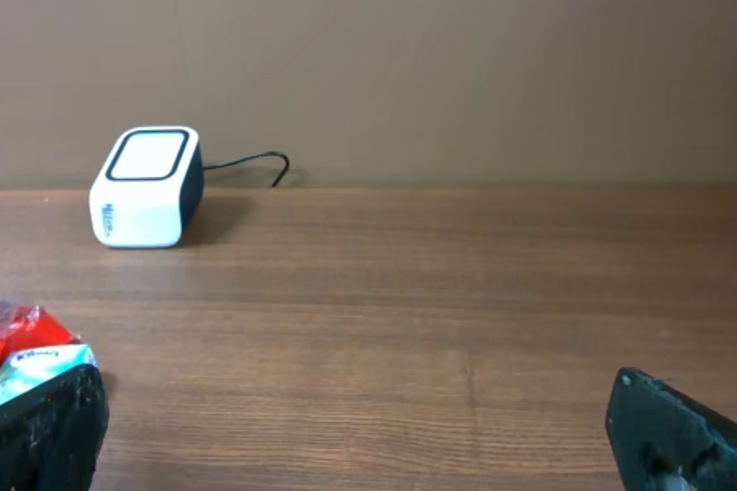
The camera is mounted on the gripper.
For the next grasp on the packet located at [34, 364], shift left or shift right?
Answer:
left
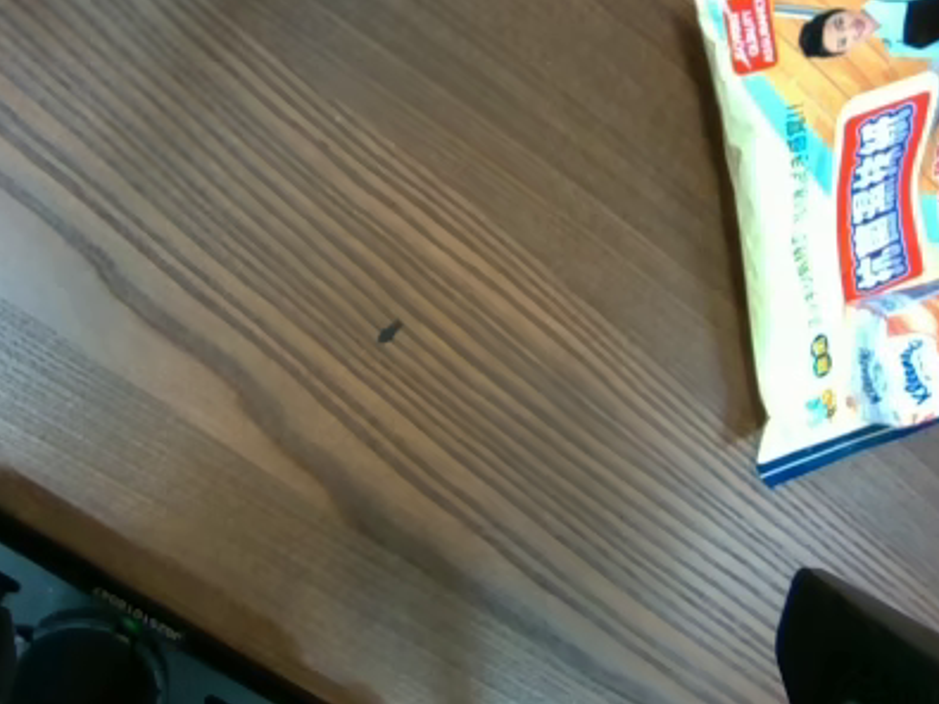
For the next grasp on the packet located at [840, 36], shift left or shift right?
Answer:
right
